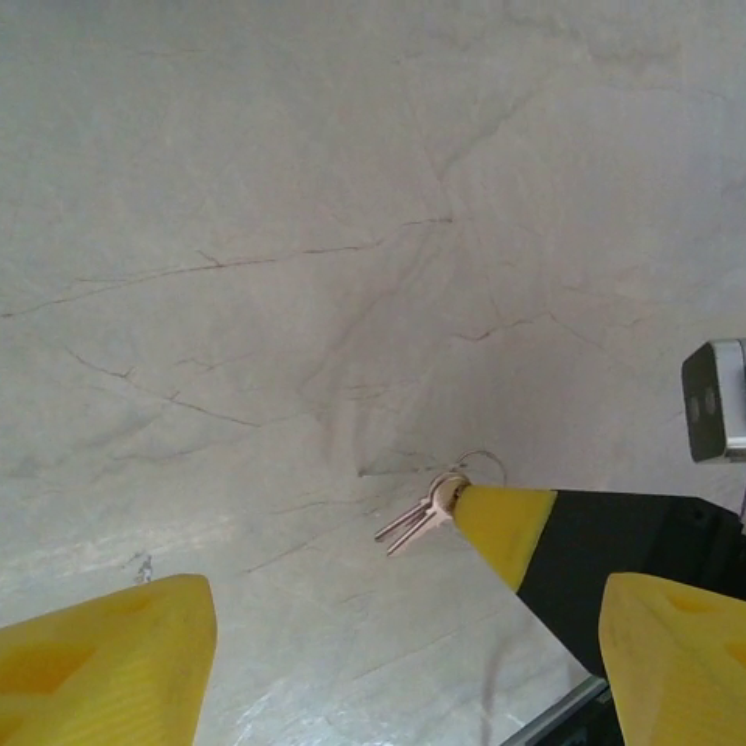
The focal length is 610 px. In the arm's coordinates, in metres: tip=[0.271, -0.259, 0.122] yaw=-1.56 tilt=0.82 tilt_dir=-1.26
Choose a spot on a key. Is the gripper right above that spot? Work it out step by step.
Key: at (412, 524)
Spot straight below the gripper: (127, 444)
Offset right in the picture ≈ 0.102 m
Offset up in the picture ≈ -0.060 m
Picture right, in the arm's axes = (cos(yaw), sin(yaw)) = (cos(-1.56), sin(-1.56)) = (0.011, -1.000)
Picture up, in the arm's axes = (-sin(yaw), cos(yaw)) = (1.000, 0.011)
Move = offset right · picture right + offset up · picture up = 0.102 · (0.011, -1.000) + (-0.060) · (1.000, 0.011) = (-0.059, -0.103) m
Goal = tip + move = (0.271, -0.259) + (-0.059, -0.103) = (0.212, -0.362) m
Distance to move = √((-0.059)² + (-0.103)²) = 0.119 m
Lined up (within 0.02 m)? 0.119 ≥ 0.02, so no
